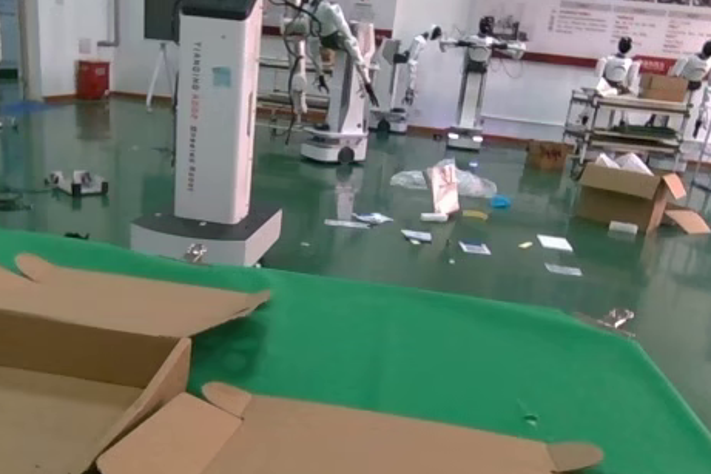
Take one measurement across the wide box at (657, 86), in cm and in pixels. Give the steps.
Actual size ≈ 41.7 cm
Opposite edges: (640, 85), (687, 90)
Size in pixels = √((687 − 640)² + (90 − 85)²) = 47 px
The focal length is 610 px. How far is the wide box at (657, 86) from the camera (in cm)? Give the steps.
Distance = focal length × actual size ÷ size in pixels = 610 × 41.7 ÷ 47 = 541.2 cm
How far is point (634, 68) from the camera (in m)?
5.719
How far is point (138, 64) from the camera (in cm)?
690.7
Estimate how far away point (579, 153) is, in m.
5.895
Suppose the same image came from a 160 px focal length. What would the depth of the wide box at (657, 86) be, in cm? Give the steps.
Distance = focal length × actual size ÷ size in pixels = 160 × 41.7 ÷ 47 = 142.0 cm
